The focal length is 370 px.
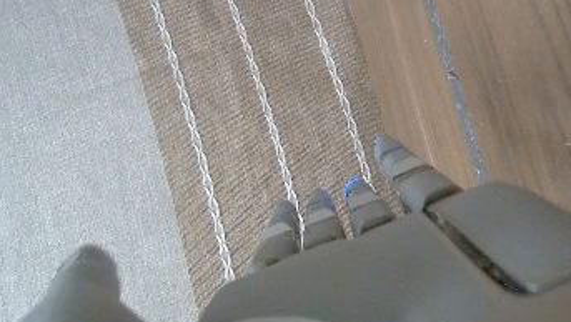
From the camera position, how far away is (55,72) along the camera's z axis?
565 mm

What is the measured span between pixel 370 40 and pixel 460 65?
22.7cm

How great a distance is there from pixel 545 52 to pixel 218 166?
421 millimetres

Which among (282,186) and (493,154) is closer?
(493,154)

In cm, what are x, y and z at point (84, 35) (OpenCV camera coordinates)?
(-29.5, -17.1, 56.8)

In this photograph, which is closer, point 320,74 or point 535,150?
point 535,150

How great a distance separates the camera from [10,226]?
54.1 centimetres

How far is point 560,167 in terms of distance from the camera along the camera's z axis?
16.8 centimetres

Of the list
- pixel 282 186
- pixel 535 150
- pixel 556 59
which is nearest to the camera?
pixel 556 59

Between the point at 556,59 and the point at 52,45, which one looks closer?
the point at 556,59

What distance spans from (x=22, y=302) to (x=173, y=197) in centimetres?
23.3

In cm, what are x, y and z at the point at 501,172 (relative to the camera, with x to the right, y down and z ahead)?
(13.4, 0.6, 22.1)

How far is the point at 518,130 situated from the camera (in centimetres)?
19.4

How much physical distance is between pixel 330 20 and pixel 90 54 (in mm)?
354

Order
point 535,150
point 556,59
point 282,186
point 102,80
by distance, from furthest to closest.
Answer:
point 102,80
point 282,186
point 535,150
point 556,59

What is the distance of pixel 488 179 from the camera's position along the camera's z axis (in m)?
0.24

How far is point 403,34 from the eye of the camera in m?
0.33

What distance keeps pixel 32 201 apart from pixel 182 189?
0.21 metres

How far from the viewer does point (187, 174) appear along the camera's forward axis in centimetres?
52.5

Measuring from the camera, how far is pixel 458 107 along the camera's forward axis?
26.1 centimetres

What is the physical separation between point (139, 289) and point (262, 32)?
365 mm

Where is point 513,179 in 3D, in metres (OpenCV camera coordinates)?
(0.134, 0.010, 0.210)

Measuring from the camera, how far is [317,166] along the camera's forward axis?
0.51 meters
